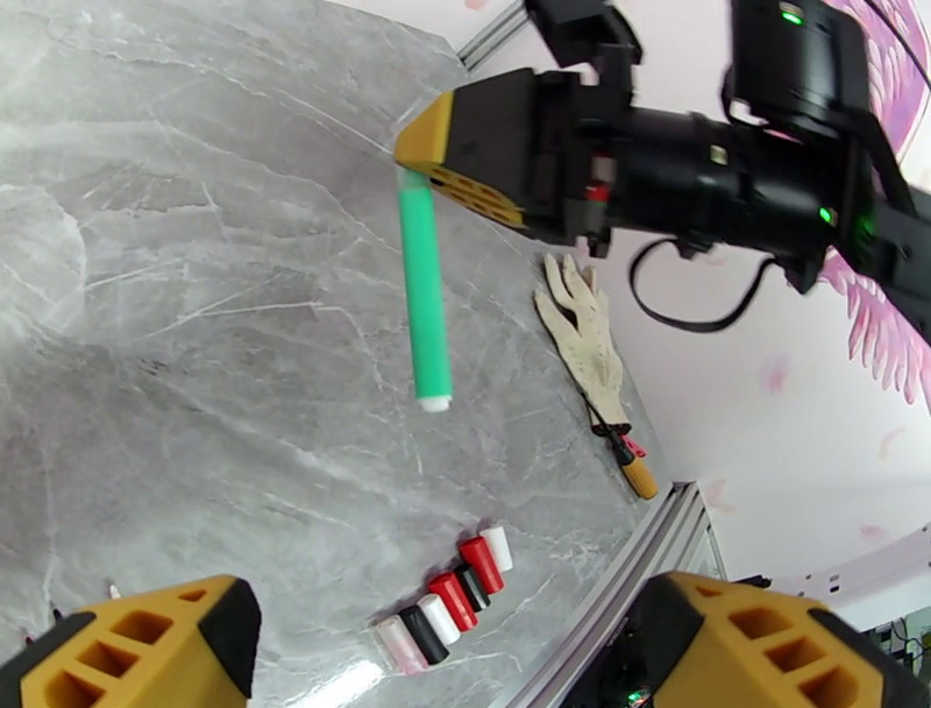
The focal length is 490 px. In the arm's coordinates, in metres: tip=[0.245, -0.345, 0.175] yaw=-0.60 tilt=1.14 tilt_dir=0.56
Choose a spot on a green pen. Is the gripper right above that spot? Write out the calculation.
Green pen: pixel (414, 197)
Spot straight below the gripper: (229, 594)
Gap right in the image ≈ 0.011 m
Gap up in the image ≈ 0.161 m
Image right, in the arm's axes = (cos(yaw), sin(yaw)) = (cos(-0.60), sin(-0.60)) = (0.825, -0.565)
Image up, in the arm's axes = (-sin(yaw), cos(yaw)) = (0.565, 0.825)
Move = gap right · image right + gap up · image up = 0.011 · (0.825, -0.565) + 0.161 · (0.565, 0.825) = (0.100, 0.127) m
New position = tip + move = (0.245, -0.345) + (0.100, 0.127) = (0.345, -0.218) m
Length of the move = √(0.100² + 0.127²) = 0.162 m
Lined up (within 0.02 m)? 0.162 ≥ 0.02, so no
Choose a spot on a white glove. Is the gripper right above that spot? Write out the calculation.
White glove: pixel (583, 342)
Spot straight below the gripper: (229, 594)
Gap right in the image ≈ 0.303 m
Gap up in the image ≈ 0.259 m
Image right, in the arm's axes = (cos(yaw), sin(yaw)) = (cos(-0.60), sin(-0.60)) = (0.825, -0.565)
Image up, in the arm's axes = (-sin(yaw), cos(yaw)) = (0.565, 0.825)
Move = gap right · image right + gap up · image up = 0.303 · (0.825, -0.565) + 0.259 · (0.565, 0.825) = (0.396, 0.042) m
New position = tip + move = (0.245, -0.345) + (0.396, 0.042) = (0.641, -0.303) m
Length of the move = √(0.396² + 0.042²) = 0.398 m
Lined up (within 0.02 m)? 0.398 ≥ 0.02, so no
